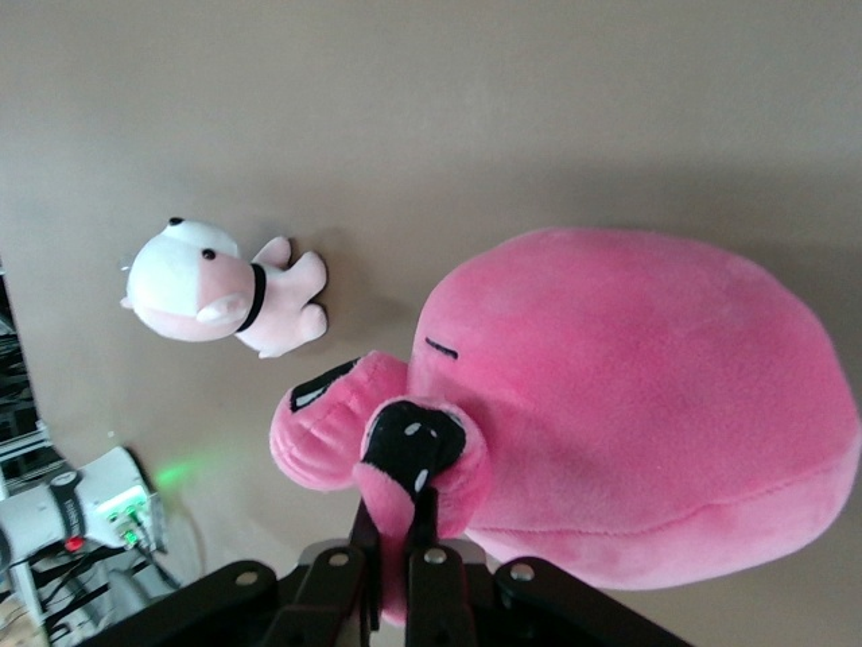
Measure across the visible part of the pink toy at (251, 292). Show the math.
Physical span ≈ 17.7 cm
Edge pixels: (132, 267), (321, 308)
Span in pixels = √((321 − 132)² + (308 − 267)²) = 193 px
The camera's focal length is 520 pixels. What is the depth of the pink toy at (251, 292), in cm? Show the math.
Depth = focal length × physical span ÷ span in pixels = 520 × 17.7 ÷ 193 = 47.7 cm
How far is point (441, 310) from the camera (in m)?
0.191
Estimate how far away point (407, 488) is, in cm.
13.2
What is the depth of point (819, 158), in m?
0.276
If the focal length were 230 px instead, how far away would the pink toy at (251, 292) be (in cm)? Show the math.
Depth = focal length × physical span ÷ span in pixels = 230 × 17.7 ÷ 193 = 21.1 cm
